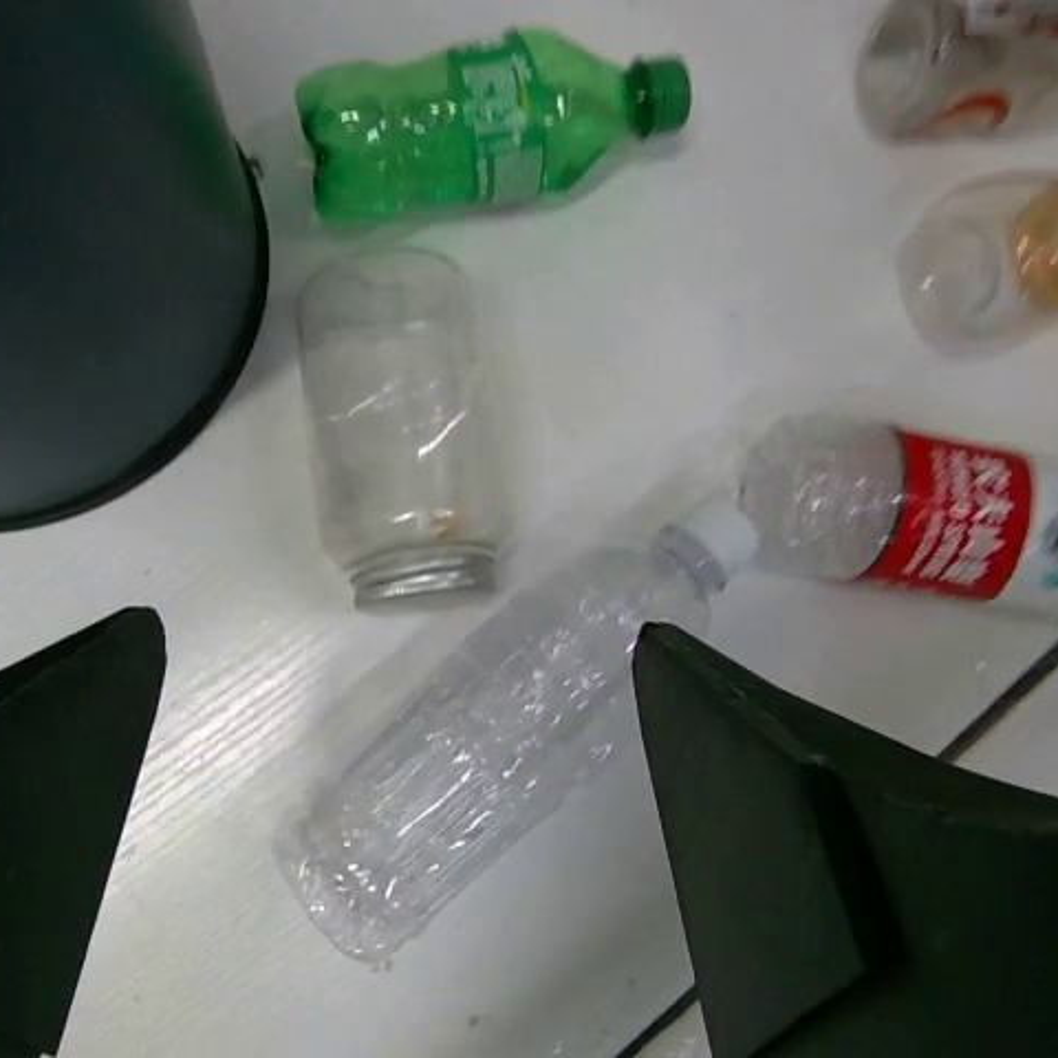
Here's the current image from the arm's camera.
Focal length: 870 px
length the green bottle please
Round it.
16 centimeters.

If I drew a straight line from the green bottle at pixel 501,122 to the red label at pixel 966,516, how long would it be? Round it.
22 centimeters.

